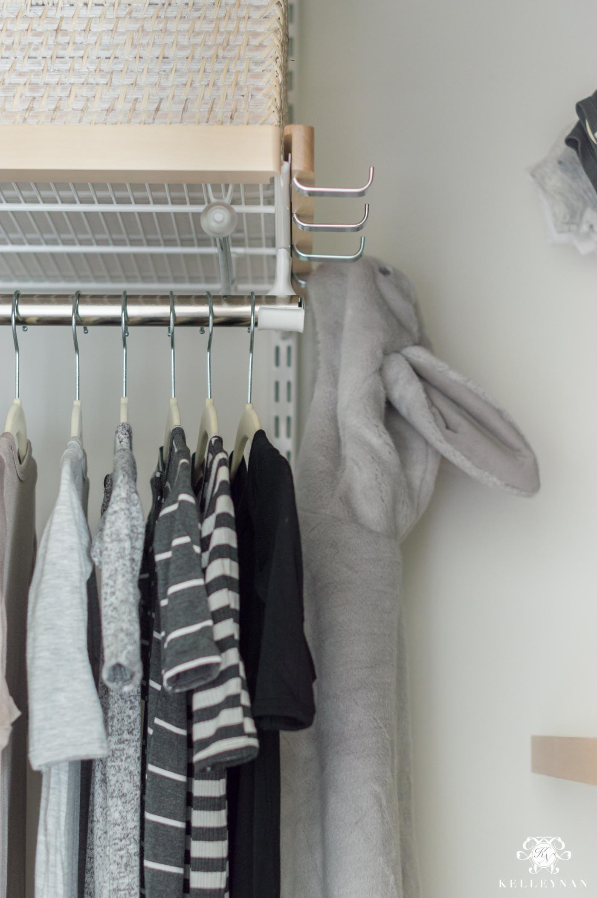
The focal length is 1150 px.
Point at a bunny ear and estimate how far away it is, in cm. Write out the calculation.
Position in the image: (459, 421)
Edge pixels: (386, 357), (537, 489)
Apparent size = √((537 − 386)² + (489 − 357)²) = 201 px
Actual size ≈ 19.5 cm
Depth = focal length × actual size / apparent size = 1150 × 19.5 / 201 = 111.6 cm
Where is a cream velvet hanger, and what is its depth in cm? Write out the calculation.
Position in the image: (209, 402)
Edge pixels: (195, 483), (211, 294)
Apparent size = √((211 − 195)² + (483 − 294)²) = 190 px
Actual size ≈ 16.7 cm
Depth = focal length × actual size / apparent size = 1150 × 16.7 / 190 = 101.1 cm
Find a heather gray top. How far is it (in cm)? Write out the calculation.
Position in the image: (62, 630)
Edge pixels: (59, 761), (73, 438)
Apparent size = √((73 − 59)² + (761 − 438)²) = 323 px
Actual size ≈ 24.5 cm
Depth = focal length × actual size / apparent size = 1150 × 24.5 / 323 = 87.2 cm
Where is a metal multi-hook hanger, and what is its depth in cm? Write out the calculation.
Position in the image: (331, 225)
Edge pixels: (320, 261), (372, 165)
Apparent size = √((372 − 320)² + (261 − 165)²) = 109 px
Actual size ≈ 9.6 cm
Depth = focal length × actual size / apparent size = 1150 × 9.6 / 109 = 101.3 cm
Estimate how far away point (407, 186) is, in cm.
132.9
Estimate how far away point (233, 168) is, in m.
0.986
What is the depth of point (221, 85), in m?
1.000
